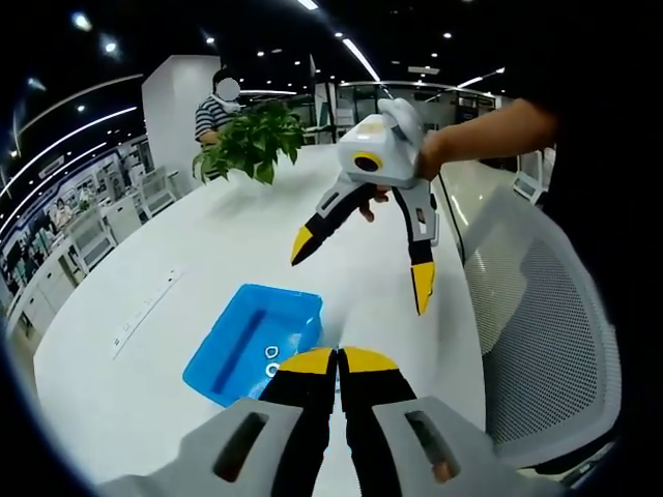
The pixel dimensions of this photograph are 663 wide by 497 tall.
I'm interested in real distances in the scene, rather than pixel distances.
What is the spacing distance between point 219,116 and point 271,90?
4.314 m

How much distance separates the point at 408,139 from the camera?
172 mm

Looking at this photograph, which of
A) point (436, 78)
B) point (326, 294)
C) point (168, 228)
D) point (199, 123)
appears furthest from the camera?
point (436, 78)

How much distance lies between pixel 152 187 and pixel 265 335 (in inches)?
111.75

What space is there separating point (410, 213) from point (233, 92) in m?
1.809

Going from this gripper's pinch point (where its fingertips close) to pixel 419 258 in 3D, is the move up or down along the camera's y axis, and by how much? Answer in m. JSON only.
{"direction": "up", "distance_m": 0.051}

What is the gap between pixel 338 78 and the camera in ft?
14.565

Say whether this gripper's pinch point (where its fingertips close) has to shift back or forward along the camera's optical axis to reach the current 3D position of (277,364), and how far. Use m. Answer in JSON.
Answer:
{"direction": "forward", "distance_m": 0.122}

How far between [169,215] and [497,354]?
1135 millimetres

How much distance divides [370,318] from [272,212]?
44.8 cm

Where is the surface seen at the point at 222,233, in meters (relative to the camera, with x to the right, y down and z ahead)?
(-0.313, -0.046, 0.544)

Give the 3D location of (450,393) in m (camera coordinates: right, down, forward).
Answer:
(0.130, 0.165, 0.186)

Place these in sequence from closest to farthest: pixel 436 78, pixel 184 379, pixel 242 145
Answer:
pixel 184 379
pixel 242 145
pixel 436 78

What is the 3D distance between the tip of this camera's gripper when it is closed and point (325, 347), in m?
0.162

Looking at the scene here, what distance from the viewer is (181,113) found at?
204.2 centimetres

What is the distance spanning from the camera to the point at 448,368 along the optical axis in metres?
0.215

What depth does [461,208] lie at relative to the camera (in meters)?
2.219

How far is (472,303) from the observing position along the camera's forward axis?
318 millimetres

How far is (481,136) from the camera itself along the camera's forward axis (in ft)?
0.673

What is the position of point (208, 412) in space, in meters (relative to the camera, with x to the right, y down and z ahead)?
(-0.155, 0.198, 0.177)

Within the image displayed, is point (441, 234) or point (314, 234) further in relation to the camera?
point (441, 234)

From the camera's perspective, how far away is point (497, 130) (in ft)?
0.621

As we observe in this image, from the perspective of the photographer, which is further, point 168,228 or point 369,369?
point 168,228

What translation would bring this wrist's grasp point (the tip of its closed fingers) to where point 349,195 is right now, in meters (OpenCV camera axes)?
(0.011, -0.120, 0.123)

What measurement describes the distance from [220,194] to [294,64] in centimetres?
466.5

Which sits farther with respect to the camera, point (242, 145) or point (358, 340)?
point (242, 145)

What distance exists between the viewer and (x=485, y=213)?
1.189ft
